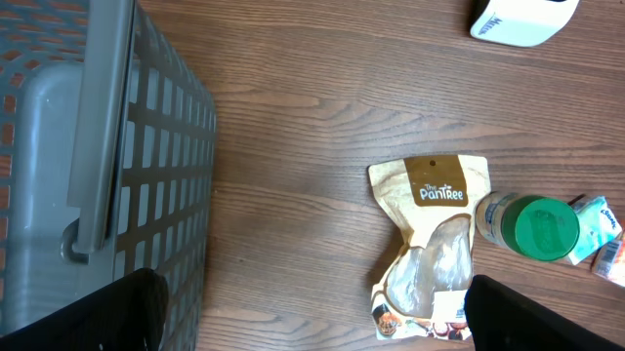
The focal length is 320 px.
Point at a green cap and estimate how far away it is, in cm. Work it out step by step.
Location: (541, 222)
Edge pixels: (533, 257), (548, 198)
Size in pixels = √((548 - 533)² + (257 - 198)²) = 61 px
Actual size ≈ 6.3 cm
Distance from the camera = focal length · actual size / size in pixels = 320 · 6.3 / 61 = 33.0 cm
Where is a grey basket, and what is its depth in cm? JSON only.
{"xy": [107, 108], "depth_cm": 13.0}
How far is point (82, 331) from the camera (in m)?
0.065
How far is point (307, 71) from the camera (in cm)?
40.4
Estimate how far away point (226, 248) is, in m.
0.411
